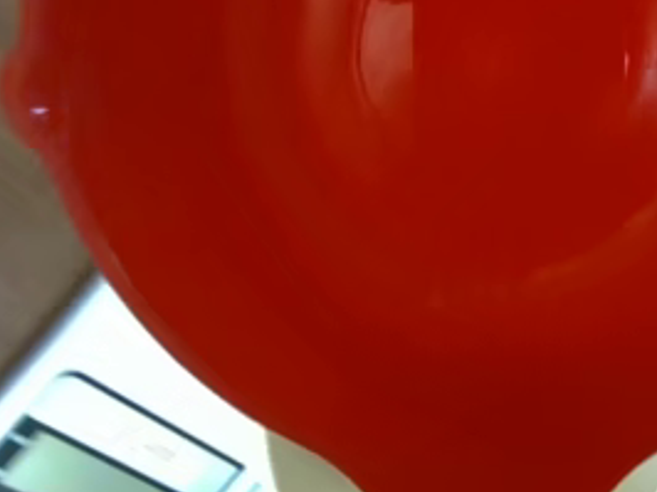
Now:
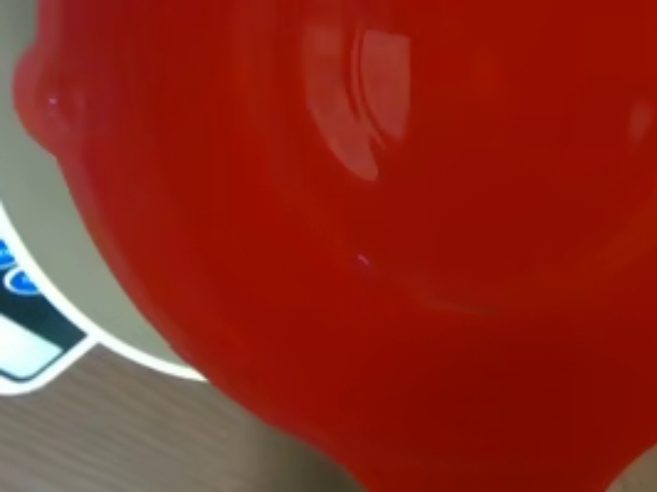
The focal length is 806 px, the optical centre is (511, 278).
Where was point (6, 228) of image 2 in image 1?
out of view
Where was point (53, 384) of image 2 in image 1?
out of view
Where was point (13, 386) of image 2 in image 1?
out of view
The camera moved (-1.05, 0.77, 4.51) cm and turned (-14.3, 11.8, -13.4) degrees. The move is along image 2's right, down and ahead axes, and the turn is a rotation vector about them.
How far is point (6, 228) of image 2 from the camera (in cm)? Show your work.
In image 1: out of view, so can't triangulate
Estimated depth ≈ 13.2 cm
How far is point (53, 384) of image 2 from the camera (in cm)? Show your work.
In image 1: out of view, so can't triangulate
Estimated depth ≈ 27.4 cm
